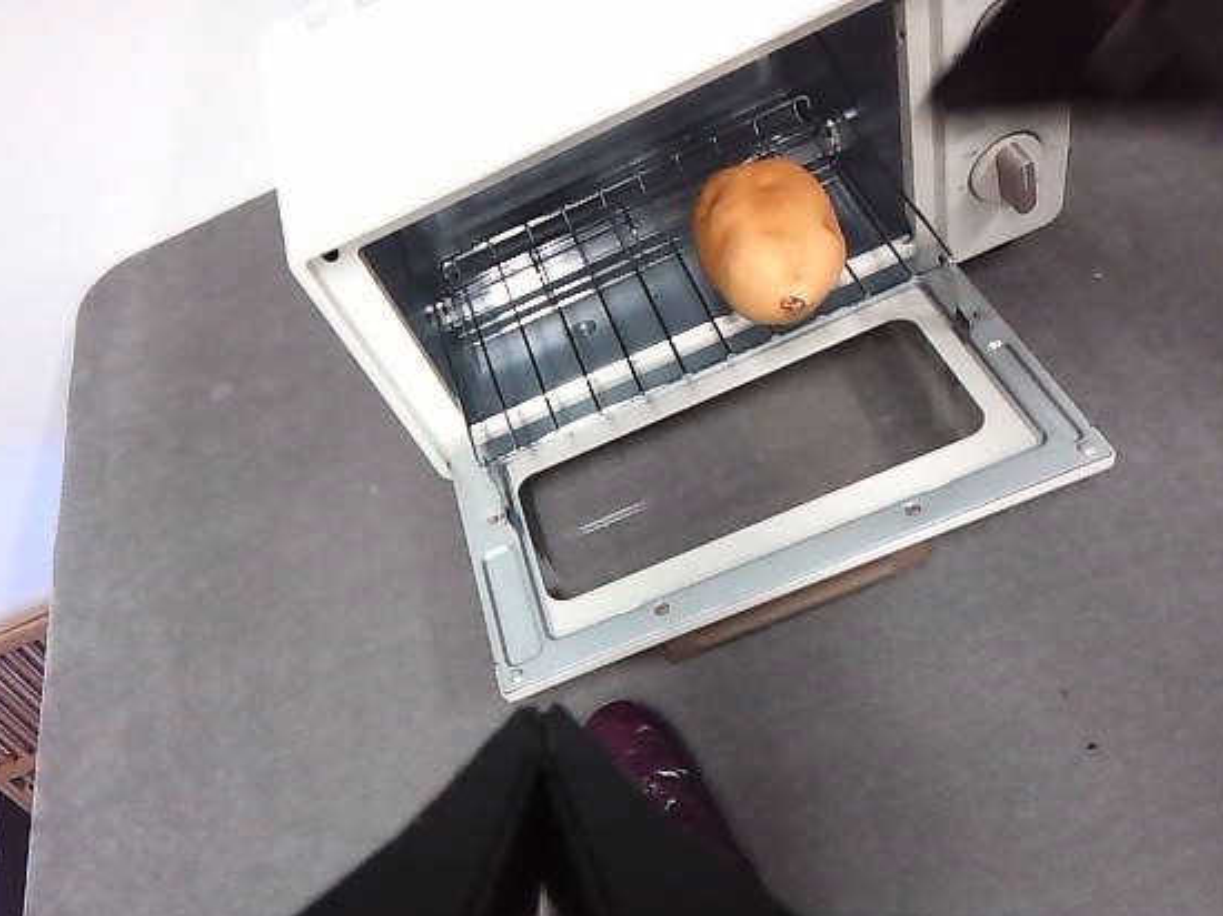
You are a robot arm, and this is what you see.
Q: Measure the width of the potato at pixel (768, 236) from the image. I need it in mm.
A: 68 mm
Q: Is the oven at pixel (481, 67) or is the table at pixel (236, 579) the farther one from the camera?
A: the table
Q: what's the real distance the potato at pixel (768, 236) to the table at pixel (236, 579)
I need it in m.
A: 0.381 m
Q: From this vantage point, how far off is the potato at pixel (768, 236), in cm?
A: 48.1 cm
